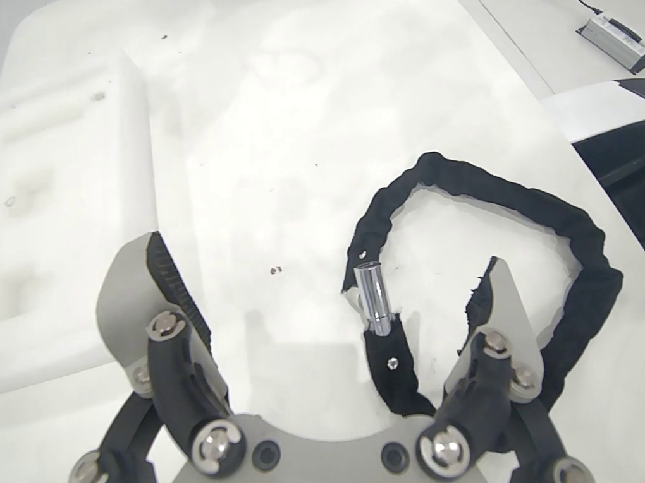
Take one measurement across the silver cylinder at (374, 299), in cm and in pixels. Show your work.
Physical span ≈ 4.8 cm
Edges: (366, 263), (382, 336)
Span in the image = √((382 − 366)² + (336 − 263)²) = 75 px
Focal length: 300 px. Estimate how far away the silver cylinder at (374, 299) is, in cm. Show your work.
Distance from the camera = focal length × physical span ÷ span in the image = 300 × 4.8 ÷ 75 = 19.2 cm
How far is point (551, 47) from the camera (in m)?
1.133
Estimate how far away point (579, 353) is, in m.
0.191
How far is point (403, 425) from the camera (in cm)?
6.3
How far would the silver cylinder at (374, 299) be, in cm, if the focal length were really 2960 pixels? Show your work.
Distance from the camera = focal length × physical span ÷ span in the image = 2960 × 4.8 ÷ 75 = 189.4 cm
